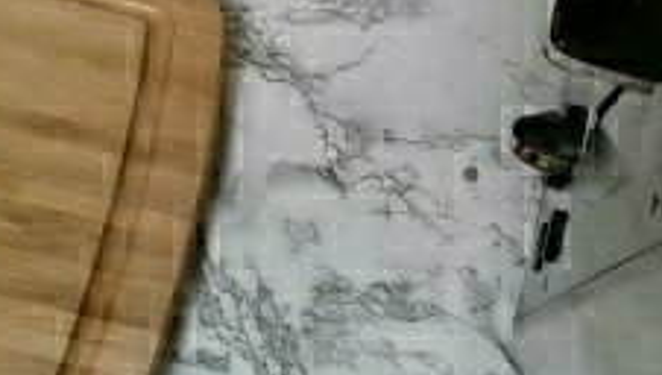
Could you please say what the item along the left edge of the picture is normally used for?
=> Cutting food on
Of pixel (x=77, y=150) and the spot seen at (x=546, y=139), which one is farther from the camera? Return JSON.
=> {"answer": "pixel (x=77, y=150)"}
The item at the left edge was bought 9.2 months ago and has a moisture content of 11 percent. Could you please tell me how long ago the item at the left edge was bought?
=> 9.2 months ago
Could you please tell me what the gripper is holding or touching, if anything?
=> The gripper doesn't appear to be holding or touching anything.
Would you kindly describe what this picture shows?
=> A wooden cutting board lies at the left of a white, grey-veined marble-patterned surface with a small grey round spot or disc on it, and there are dark knob-like parts on a pale panel at the right.
